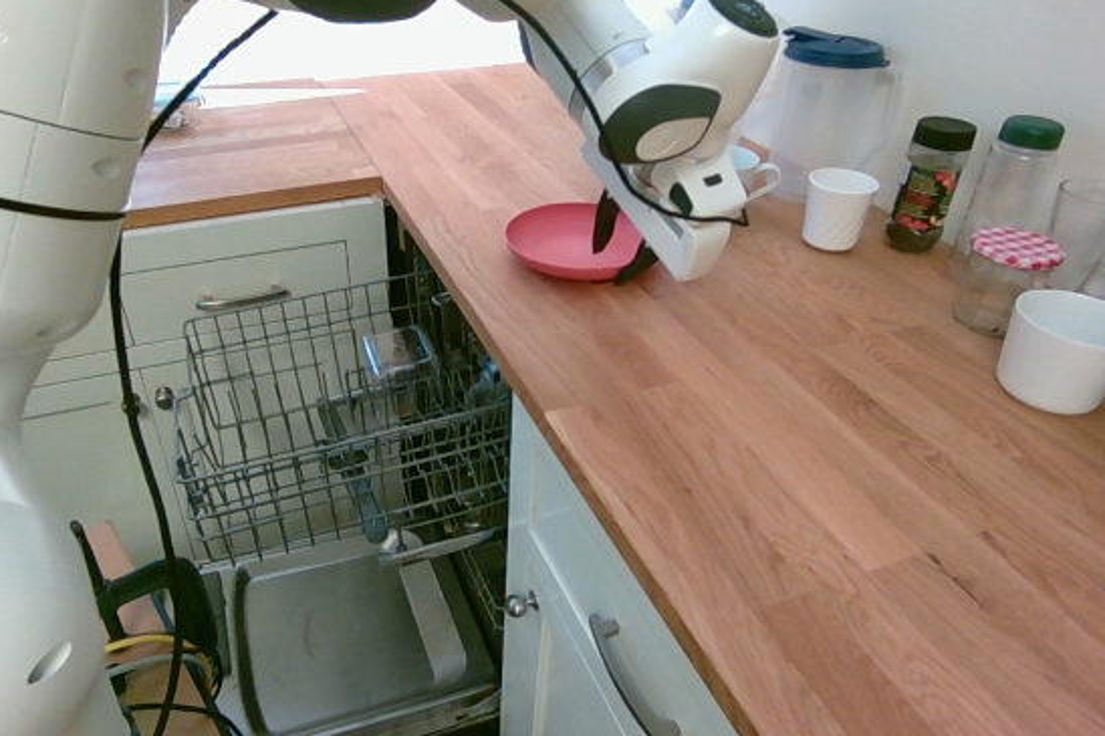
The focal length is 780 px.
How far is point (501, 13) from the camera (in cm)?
47.1
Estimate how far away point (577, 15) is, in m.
0.651
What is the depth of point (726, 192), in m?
0.731
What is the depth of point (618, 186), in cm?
83.1
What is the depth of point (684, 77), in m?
0.622
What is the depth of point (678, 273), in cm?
78.3
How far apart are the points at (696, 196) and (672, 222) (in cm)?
5.8
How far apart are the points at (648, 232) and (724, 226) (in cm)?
8.4
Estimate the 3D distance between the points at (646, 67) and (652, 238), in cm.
22.6
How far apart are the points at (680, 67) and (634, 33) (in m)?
0.051
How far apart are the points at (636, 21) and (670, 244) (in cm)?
22.4
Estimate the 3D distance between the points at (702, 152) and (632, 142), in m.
0.115
